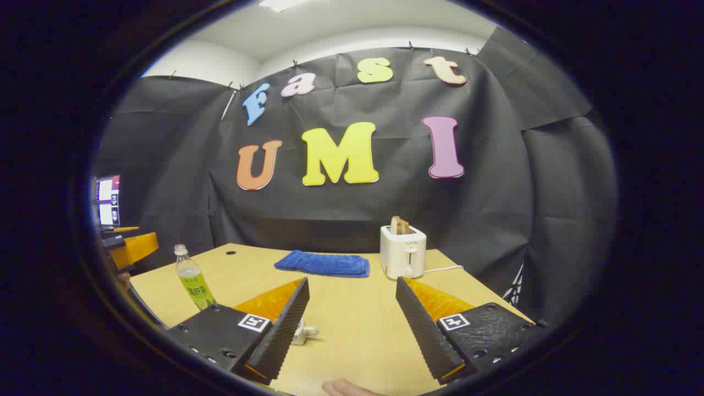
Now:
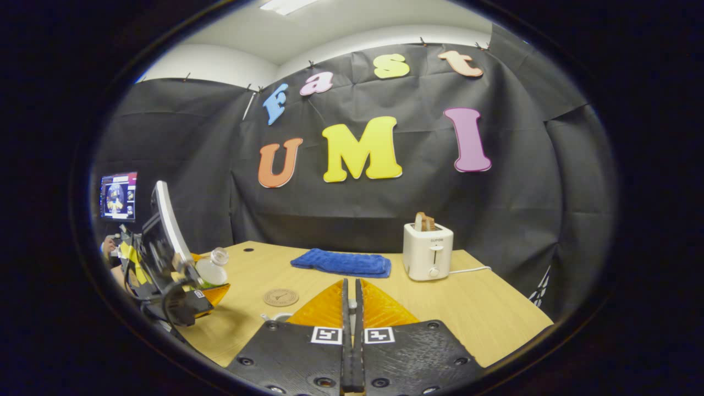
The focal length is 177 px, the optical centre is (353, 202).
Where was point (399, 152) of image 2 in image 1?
[377, 158]
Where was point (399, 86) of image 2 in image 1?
[381, 91]
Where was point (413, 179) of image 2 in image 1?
[389, 184]
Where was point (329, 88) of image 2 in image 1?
[311, 90]
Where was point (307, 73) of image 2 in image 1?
[290, 74]
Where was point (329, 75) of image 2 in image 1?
[311, 76]
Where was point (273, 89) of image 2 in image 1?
[254, 89]
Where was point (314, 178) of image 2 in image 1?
[293, 181]
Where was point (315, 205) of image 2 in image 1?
[294, 208]
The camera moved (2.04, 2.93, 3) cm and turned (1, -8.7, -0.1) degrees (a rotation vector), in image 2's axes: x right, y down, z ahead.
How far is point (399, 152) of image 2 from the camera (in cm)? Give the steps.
Same point in image 1: (377, 158)
Lens distortion: too large to triangulate
Estimated depth ≈ 65.0 cm
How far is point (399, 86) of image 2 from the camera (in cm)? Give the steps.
Same point in image 1: (381, 91)
Lens distortion: too large to triangulate
Estimated depth ≈ 66.1 cm
